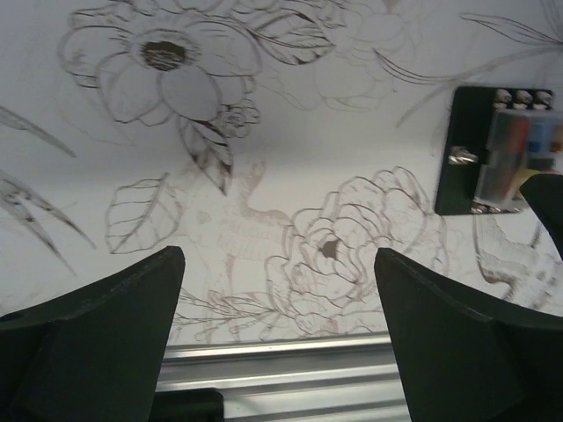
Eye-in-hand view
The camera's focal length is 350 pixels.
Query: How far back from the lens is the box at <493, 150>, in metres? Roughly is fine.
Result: Approx. 0.22 metres
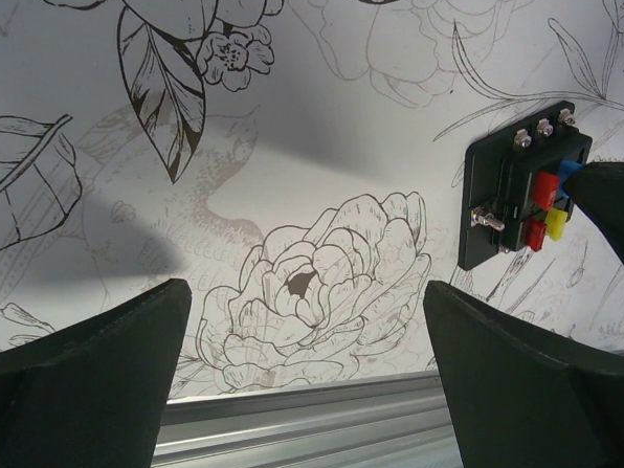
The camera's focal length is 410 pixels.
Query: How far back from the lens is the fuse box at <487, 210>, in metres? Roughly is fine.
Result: Approx. 0.22 metres
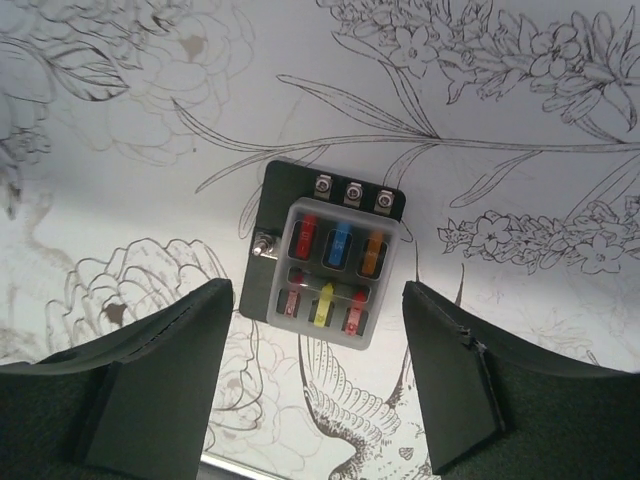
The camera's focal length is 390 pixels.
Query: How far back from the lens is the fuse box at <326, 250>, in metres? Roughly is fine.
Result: Approx. 0.18 metres
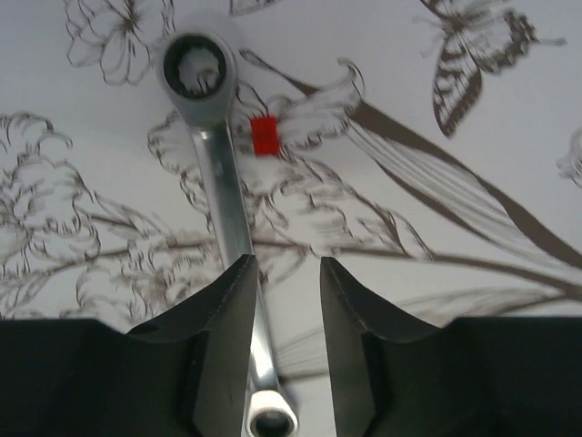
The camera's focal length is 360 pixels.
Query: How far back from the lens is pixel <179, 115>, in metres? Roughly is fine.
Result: Approx. 0.17 metres
